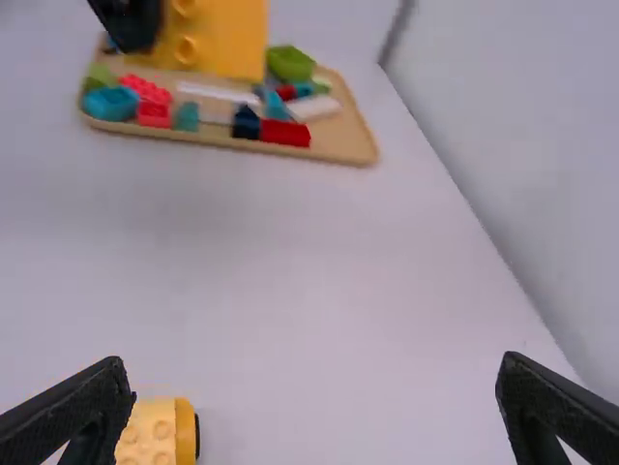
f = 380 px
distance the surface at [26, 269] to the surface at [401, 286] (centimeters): 32.9
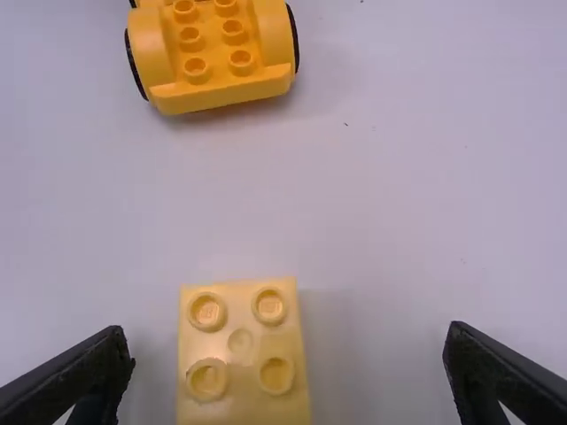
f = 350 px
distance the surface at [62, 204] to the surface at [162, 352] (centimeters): 6.6
